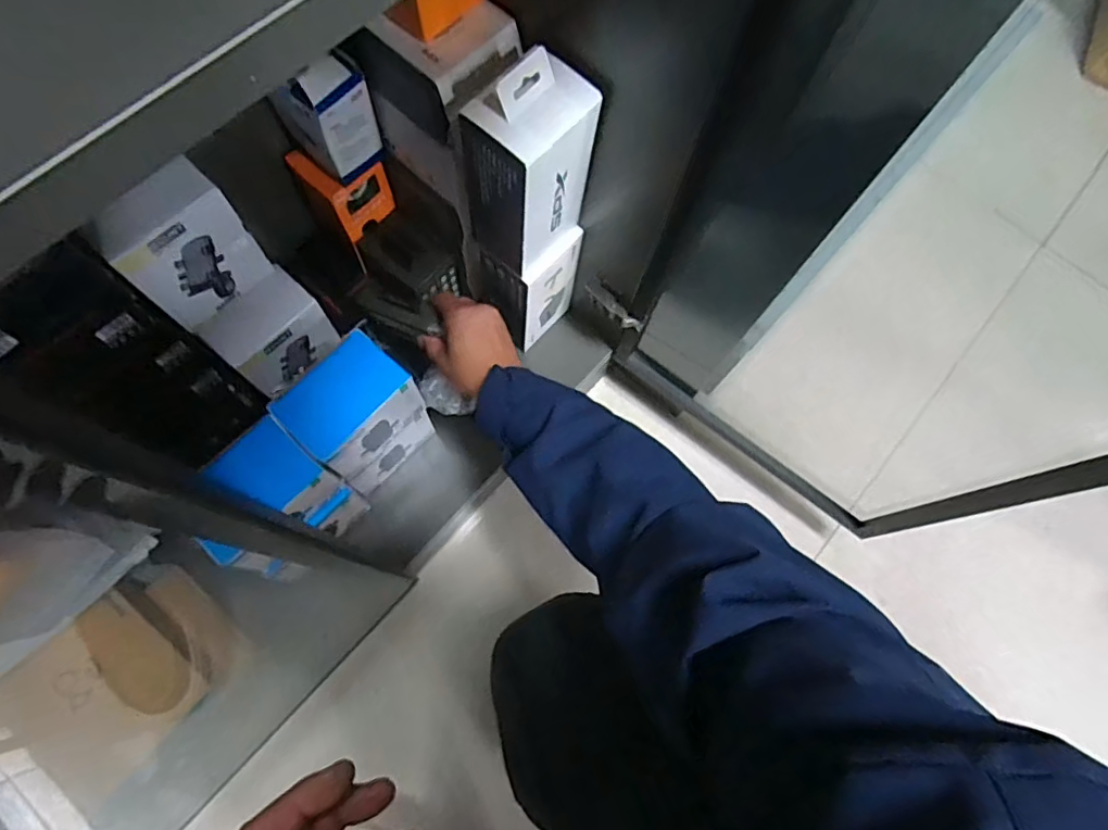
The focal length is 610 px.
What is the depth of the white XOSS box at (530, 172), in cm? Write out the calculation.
Edge pixels: (530, 48), (530, 263)
Actual size: about 19.6 cm
Size in pixels = 263 - 48 = 215 px
Distance = focal length * actual size / size in pixels = 610 * 19.6 / 215 = 55.6 cm
